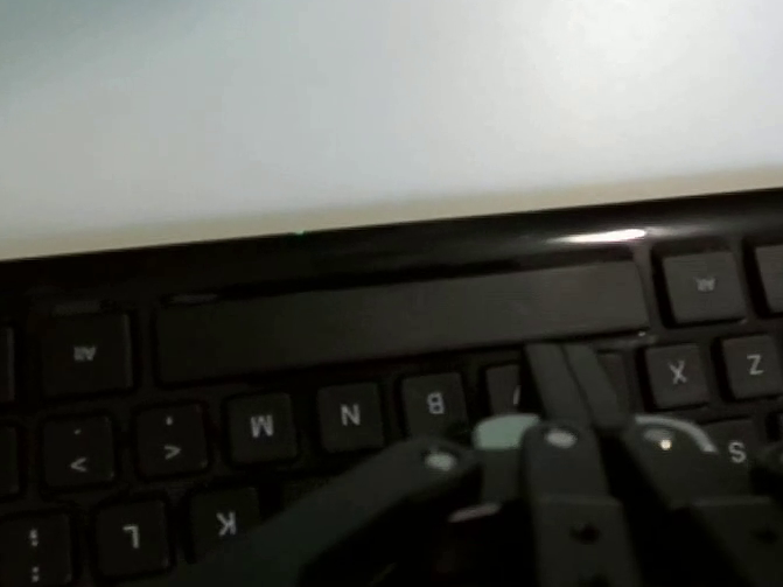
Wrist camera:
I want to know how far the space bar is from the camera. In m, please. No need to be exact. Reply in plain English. Close to 0.19 m.
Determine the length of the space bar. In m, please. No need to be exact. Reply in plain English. Somewhere around 0.11 m.
